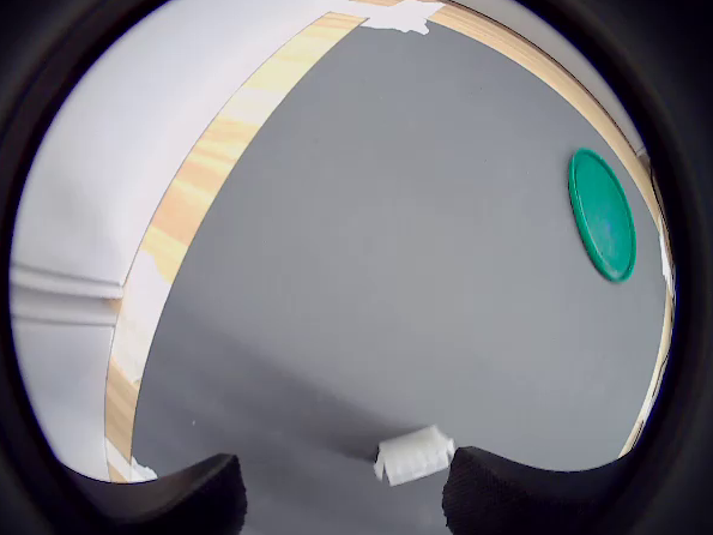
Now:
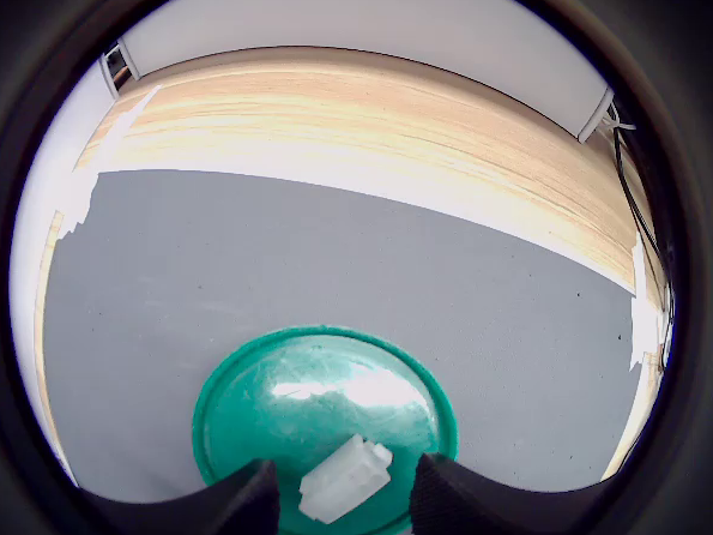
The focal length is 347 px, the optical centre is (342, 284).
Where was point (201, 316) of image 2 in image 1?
[559, 130]
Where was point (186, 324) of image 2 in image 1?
[553, 129]
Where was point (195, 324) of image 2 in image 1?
[558, 132]
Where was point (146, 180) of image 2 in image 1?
[494, 53]
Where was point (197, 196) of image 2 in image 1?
[535, 82]
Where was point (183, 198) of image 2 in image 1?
[529, 79]
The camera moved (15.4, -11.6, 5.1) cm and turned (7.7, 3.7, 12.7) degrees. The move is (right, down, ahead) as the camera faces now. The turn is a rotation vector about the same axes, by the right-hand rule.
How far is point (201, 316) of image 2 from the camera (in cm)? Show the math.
In image 1: (559, 130)
Lens distortion: too large to triangulate
Depth by eye ≈ 10.7 cm
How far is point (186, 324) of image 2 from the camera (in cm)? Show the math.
In image 1: (553, 129)
Lens distortion: too large to triangulate
Depth by eye ≈ 10.7 cm
